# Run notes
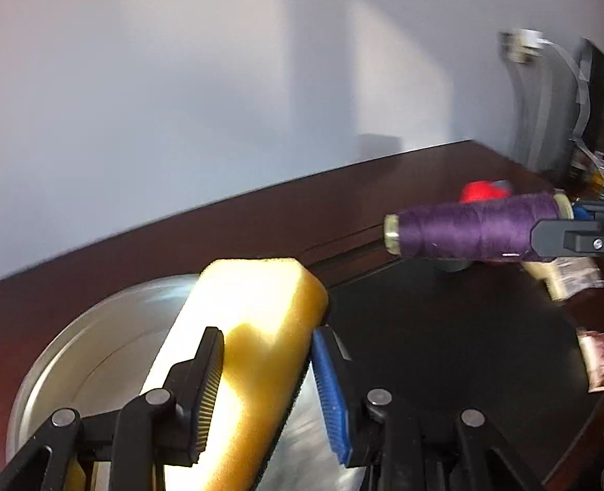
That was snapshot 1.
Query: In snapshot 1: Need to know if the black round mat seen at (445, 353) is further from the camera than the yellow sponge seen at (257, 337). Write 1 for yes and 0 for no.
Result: 1
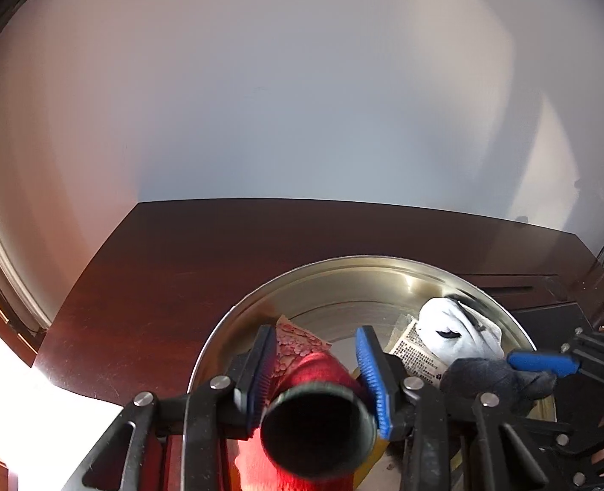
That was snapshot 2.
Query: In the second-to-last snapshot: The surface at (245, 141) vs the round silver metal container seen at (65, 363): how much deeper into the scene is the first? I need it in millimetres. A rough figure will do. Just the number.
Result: 258
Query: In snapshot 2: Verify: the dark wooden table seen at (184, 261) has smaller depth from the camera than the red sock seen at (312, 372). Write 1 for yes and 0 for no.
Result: 0
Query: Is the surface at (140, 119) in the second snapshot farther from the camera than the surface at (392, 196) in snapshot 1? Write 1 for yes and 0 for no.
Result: 0
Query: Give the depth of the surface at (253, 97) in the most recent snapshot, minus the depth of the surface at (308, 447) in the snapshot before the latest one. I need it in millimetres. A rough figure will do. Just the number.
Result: 114
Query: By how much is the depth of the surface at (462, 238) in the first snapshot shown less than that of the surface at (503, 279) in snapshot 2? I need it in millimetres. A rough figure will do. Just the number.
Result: 129
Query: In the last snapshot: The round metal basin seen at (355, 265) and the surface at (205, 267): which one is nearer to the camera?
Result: round metal basin seen at (355, 265)
